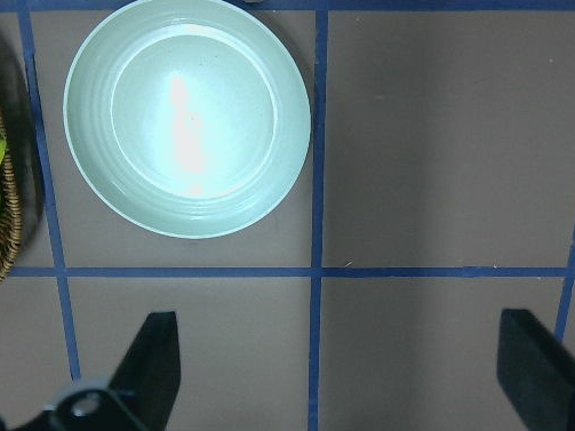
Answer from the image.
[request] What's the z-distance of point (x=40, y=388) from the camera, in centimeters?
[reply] 55.5 cm
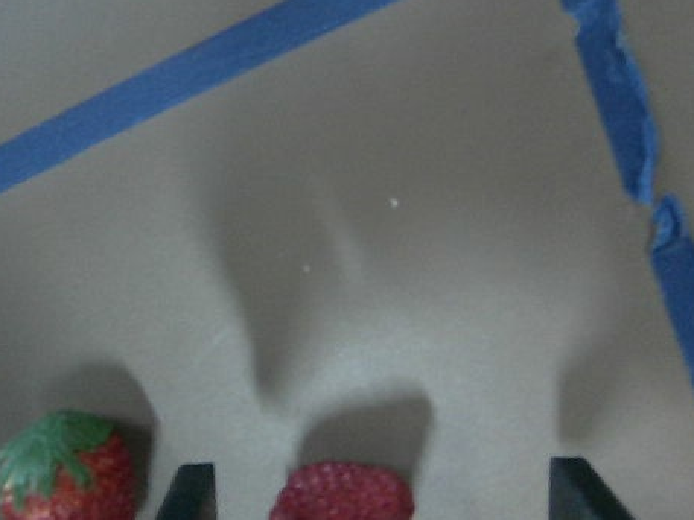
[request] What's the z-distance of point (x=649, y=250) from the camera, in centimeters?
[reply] 15.1 cm
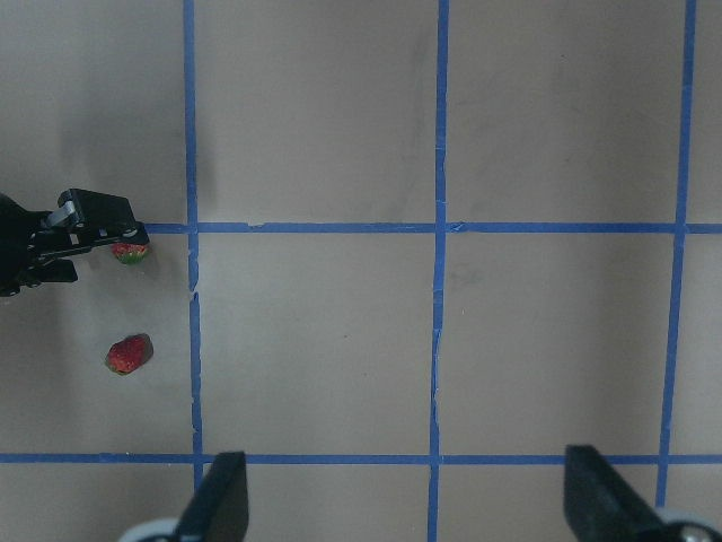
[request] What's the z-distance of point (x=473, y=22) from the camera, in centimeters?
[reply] 49.6 cm
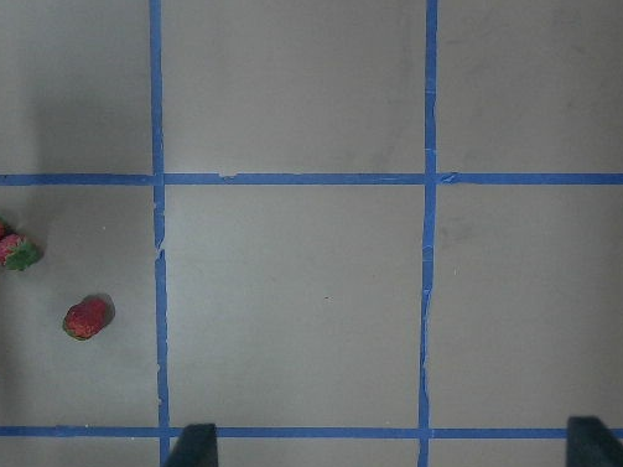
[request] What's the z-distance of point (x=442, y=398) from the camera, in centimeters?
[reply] 53.4 cm
